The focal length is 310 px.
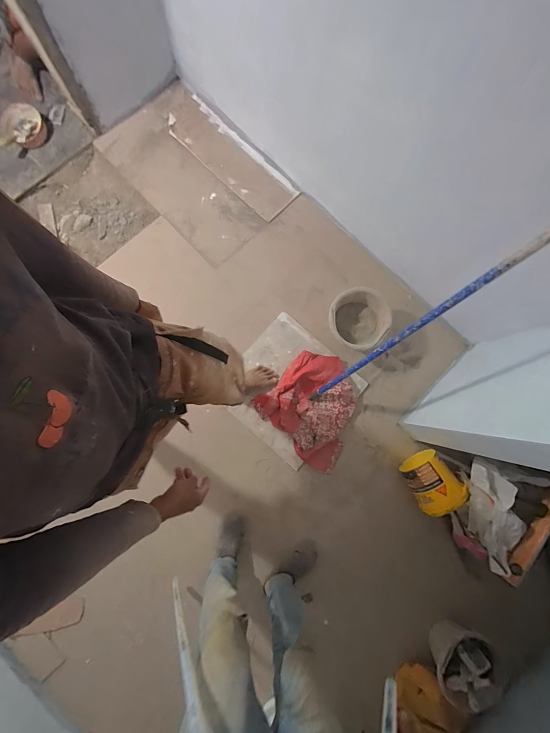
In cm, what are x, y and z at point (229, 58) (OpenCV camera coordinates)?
(-16.9, -115.4, 116.3)

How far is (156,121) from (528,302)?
5.686ft

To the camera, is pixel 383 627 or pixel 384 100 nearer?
pixel 384 100

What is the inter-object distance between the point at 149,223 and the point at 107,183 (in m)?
0.280

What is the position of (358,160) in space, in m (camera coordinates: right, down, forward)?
(0.298, -0.735, 1.109)

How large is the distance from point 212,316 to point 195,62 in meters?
1.076

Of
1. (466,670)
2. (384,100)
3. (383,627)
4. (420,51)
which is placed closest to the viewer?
(420,51)

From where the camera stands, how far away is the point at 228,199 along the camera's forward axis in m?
1.453

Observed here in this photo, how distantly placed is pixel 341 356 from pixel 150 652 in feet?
4.408

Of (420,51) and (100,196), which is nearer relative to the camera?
(420,51)

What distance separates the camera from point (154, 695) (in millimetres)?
1111

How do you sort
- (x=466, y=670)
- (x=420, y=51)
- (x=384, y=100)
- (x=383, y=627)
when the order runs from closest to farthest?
(x=420, y=51) → (x=384, y=100) → (x=466, y=670) → (x=383, y=627)

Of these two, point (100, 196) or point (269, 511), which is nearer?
point (269, 511)

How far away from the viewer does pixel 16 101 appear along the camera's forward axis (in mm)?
1395

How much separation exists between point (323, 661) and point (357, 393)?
106.2 cm

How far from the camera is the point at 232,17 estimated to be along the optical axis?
3.317ft

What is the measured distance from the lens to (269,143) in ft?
4.496

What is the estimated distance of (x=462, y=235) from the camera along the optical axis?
1142mm

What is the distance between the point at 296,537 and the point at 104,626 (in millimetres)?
807

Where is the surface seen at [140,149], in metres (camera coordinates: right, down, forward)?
(-0.633, -1.021, 1.466)

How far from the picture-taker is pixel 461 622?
1.269 m

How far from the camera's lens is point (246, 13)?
96.5 cm

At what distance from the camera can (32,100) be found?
4.585 ft
